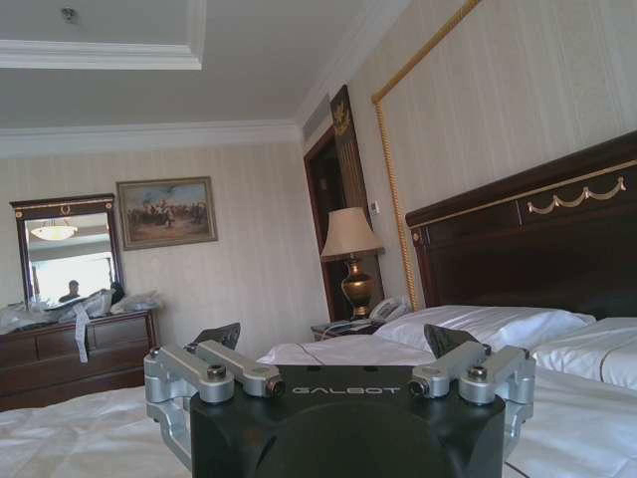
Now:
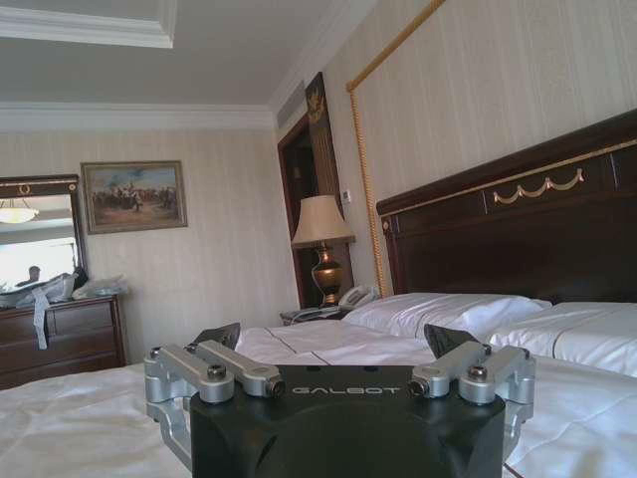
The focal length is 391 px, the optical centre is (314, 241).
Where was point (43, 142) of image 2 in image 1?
[81, 164]
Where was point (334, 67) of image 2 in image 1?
[359, 79]
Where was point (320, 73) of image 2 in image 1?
[345, 86]
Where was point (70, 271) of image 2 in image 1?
[107, 286]
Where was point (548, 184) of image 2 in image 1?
[587, 194]
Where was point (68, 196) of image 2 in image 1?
[105, 214]
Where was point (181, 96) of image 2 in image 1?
[210, 114]
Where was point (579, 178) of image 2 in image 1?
[621, 187]
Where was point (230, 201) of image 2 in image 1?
[258, 215]
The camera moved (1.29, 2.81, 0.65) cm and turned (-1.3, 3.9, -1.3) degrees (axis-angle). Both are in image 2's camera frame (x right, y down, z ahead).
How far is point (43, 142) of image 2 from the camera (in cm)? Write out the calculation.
Match in image 1: (81, 164)
Lens distortion: small
With the camera's turn undone = (81, 164) rotated by (1.3, -3.9, 1.3) degrees = (44, 145)
Shift in y = 145 − 142 = 3 px, too small to triangulate
Depth by eye ≈ 317.4 cm
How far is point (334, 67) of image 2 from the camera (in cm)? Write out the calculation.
Match in image 1: (359, 79)
Lens distortion: small
With the camera's turn undone = (359, 79) rotated by (1.3, -3.9, 1.3) degrees = (336, 70)
Shift in y = 70 − 67 = 3 px, too small to triangulate
Depth by eye ≈ 267.8 cm
